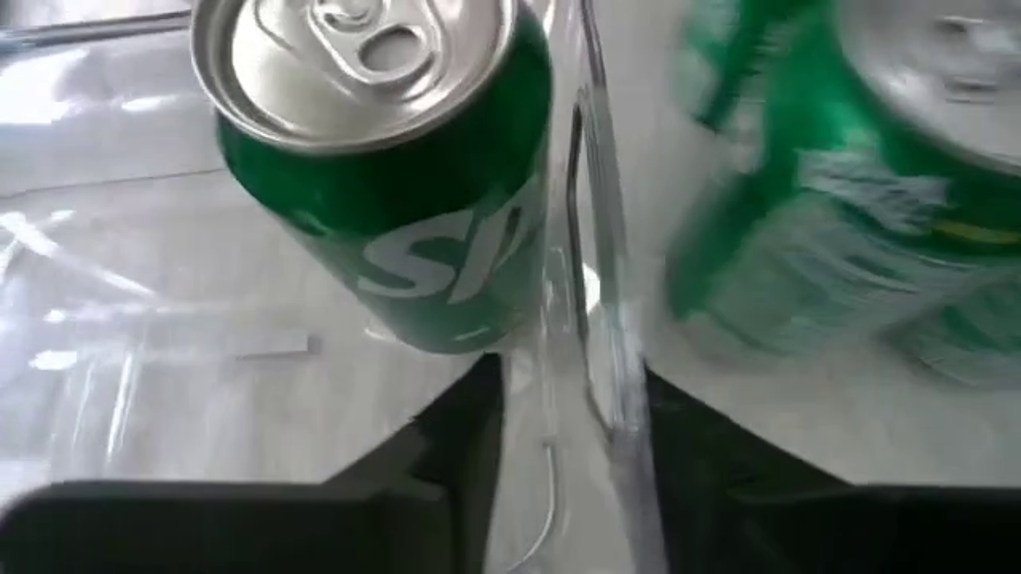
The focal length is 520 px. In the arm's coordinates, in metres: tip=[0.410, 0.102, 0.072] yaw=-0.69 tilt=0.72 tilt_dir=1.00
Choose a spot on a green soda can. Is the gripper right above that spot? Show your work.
Green soda can: pixel (380, 96)
Spot straight below the gripper: (567, 422)
Offset right in the image ≈ -0.022 m
Offset up in the image ≈ 0.030 m
Image right, in the arm's axes = (cos(yaw), sin(yaw)) = (cos(-0.69), sin(-0.69)) = (0.771, -0.637)
Image up, in the arm's axes = (-sin(yaw), cos(yaw)) = (0.637, 0.771)
Move = offset right × image right + offset up × image up = -0.022 × (0.771, -0.637) + 0.030 × (0.637, 0.771) = (0.002, 0.037) m
Target = tip + move = (0.410, 0.102) + (0.002, 0.037) = (0.412, 0.139) m
Length of the move = √(0.002² + 0.037²) = 0.037 m
Lined up (within 0.02 m)? 0.037 ≥ 0.02, so no
